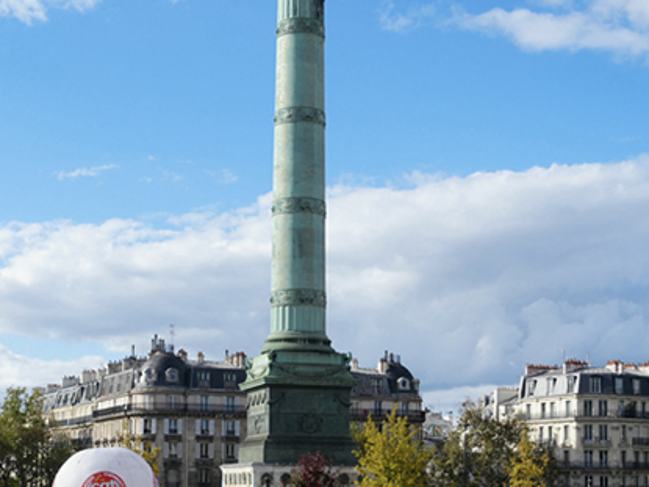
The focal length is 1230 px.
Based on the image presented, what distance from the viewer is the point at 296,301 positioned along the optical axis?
61.0 meters

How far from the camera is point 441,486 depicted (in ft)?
255

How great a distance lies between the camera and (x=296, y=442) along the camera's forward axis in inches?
2281

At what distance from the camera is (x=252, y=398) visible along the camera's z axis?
201 feet

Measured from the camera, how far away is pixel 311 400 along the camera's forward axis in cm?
5927

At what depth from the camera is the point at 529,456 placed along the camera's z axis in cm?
7533

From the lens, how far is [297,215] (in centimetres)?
6170

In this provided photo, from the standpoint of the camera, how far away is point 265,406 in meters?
59.1

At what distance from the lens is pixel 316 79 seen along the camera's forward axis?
2463 inches
